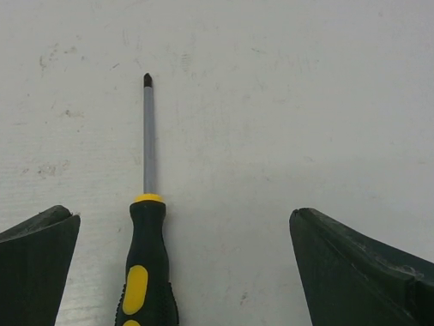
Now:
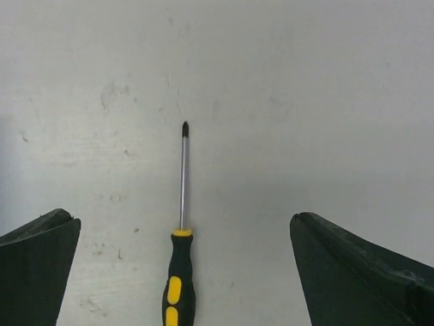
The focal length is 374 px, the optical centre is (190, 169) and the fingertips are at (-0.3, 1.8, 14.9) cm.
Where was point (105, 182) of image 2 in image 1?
[33, 150]
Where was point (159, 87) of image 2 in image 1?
[114, 45]
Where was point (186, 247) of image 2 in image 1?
[155, 220]
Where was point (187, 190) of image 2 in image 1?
[152, 147]
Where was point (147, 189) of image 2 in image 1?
[95, 156]
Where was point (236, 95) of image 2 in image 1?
[209, 48]
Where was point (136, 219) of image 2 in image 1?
[78, 198]
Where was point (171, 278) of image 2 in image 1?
[131, 270]
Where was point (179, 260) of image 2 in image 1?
[143, 239]
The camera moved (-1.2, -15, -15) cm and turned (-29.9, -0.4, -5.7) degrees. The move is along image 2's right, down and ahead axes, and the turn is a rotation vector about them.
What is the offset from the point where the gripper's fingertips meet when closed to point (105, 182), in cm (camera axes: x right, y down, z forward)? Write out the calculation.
Match in image 1: (33, 150)
Lens distortion: small
Corrected for the turn = (33, 150) rotated by (29.9, 0.4, 5.7) degrees = (19, -92)
Disparity in y = -92 - 182 = -274 px
Pixels from centre = -92 - 169 = -261 px
Depth = (focal length * move down - pixels from centre * move ahead) / disparity = (374 * (-15) - (-261) * (-15)) / (-274) = (-5610 - 3915) / (-274) = -9525 / (-274) = 34.8 cm
Right of the camera = (x - centre x) * depth / focal length = (105 - 190) * 34.8 / 374 = -7.9 cm
Down from the camera = (y - centre y) * depth / focal length = (182 - 169) * 34.8 / 374 = 1.2 cm
Offset = (right, down, depth) - fingertips = (-7.9, 1.2, 34.8) - (-0.3, 1.8, 14.9) = (-7.6, -0.6, 19.9) cm
If I closed now, would that point be between the fingertips? no
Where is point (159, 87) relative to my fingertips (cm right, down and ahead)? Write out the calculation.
Match in image 1: (114, 45)
Lens distortion: small
Corrected for the turn = (114, 45) rotated by (29.9, 0.4, 5.7) degrees = (115, -261)
Disparity in y = -261 - 87 = -348 px
Pixels from centre = -261 - 169 = -430 px
Depth = (focal length * move down - pixels from centre * move ahead) / disparity = (374 * (-15) - (-430) * (-15)) / (-348) = (-5610 - 6450) / (-348) = -12060 / (-348) = 34.7 cm
Right of the camera = (x - centre x) * depth / focal length = (159 - 190) * 34.7 / 374 = -2.9 cm
Down from the camera = (y - centre y) * depth / focal length = (87 - 169) * 34.7 / 374 = -7.6 cm
Offset = (right, down, depth) - fingertips = (-2.9, -7.6, 34.7) - (-0.3, 1.8, 14.9) = (-2.6, -9.4, 19.8) cm
If I closed now, would that point be between the fingertips? no
